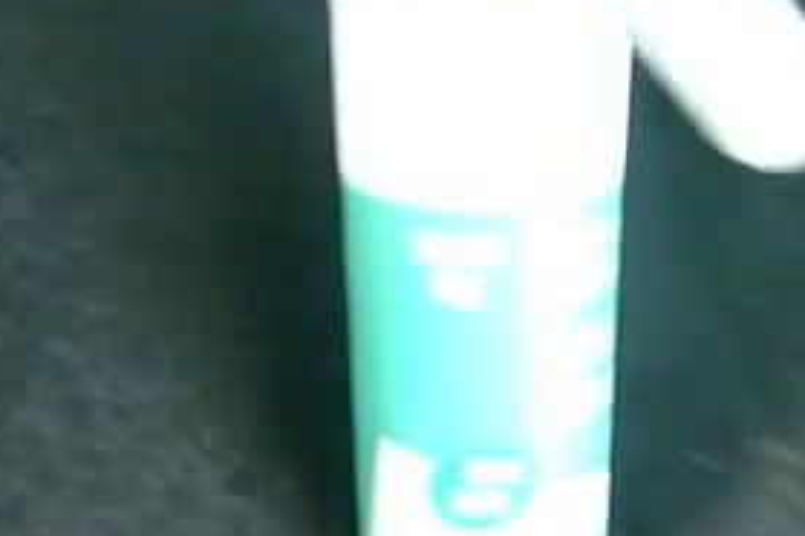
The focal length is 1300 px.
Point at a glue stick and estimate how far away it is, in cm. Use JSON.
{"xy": [480, 82], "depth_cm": 10.0}
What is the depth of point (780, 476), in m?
0.14
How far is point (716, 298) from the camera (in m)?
0.13
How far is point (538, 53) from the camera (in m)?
0.10
